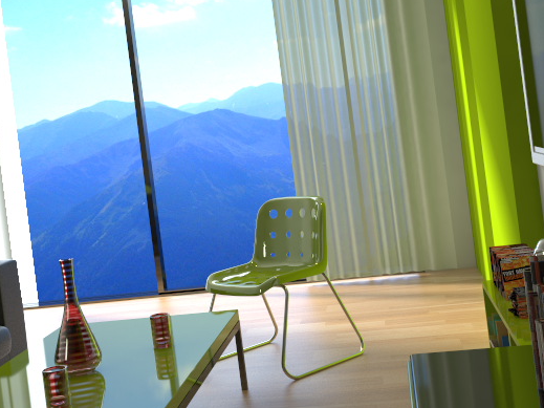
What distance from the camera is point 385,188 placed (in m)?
6.39

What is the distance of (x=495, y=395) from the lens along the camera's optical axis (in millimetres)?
1743

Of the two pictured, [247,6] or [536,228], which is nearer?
[536,228]

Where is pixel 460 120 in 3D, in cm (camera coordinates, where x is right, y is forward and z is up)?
(124, 620, 56)

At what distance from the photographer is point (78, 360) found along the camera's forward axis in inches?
126

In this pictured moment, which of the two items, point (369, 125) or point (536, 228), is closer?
point (536, 228)

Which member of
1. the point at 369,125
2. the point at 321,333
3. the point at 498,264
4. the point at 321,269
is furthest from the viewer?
the point at 369,125

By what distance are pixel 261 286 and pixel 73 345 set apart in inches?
47.1

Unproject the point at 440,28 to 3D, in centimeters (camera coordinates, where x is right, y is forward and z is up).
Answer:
(115, 636, 120)

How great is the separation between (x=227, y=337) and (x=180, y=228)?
922 cm

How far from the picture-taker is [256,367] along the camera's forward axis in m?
4.46

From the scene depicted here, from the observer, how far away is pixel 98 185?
12756mm

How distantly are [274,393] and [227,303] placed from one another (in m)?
2.22

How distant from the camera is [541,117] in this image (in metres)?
3.47

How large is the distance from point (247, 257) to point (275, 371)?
340 inches

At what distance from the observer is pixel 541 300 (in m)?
1.70

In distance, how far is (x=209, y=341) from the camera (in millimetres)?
3531

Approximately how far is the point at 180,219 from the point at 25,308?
610cm

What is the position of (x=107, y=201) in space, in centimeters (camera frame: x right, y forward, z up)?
(-228, 1280, 3)

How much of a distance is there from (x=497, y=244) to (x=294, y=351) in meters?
1.21

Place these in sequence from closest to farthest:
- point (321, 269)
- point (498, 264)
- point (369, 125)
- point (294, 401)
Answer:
point (498, 264) → point (294, 401) → point (321, 269) → point (369, 125)

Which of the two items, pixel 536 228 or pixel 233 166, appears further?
pixel 233 166

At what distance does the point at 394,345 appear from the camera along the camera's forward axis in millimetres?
4581
